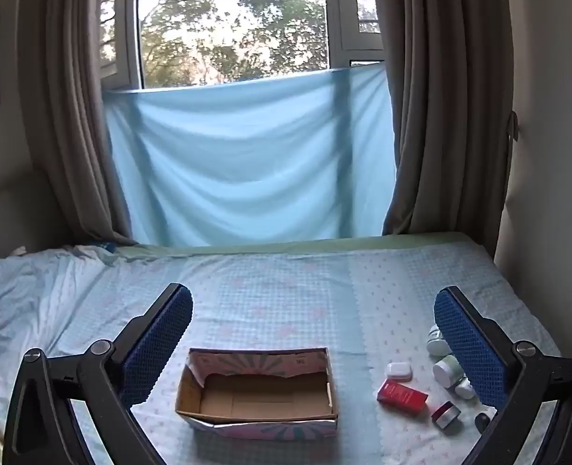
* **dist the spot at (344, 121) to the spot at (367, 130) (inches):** 3.9
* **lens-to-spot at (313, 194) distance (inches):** 48.6
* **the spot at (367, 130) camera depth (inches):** 42.3
